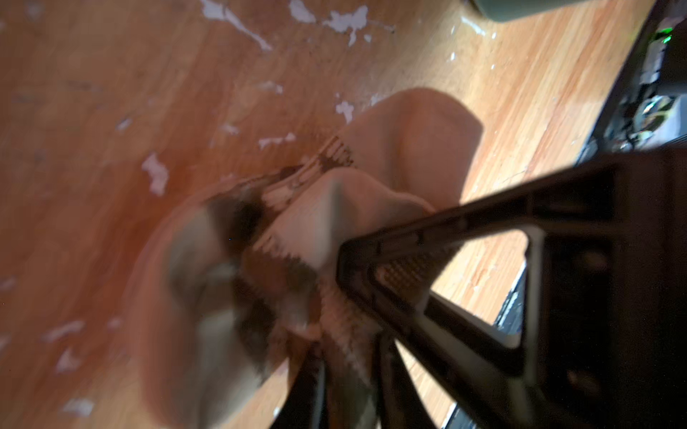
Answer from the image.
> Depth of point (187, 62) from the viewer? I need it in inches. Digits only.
2.9
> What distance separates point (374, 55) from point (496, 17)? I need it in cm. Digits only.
6.8
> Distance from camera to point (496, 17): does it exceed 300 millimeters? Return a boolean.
false
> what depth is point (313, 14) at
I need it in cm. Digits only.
8.8
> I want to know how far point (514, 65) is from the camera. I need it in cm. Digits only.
14.9
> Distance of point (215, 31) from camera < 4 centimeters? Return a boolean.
false
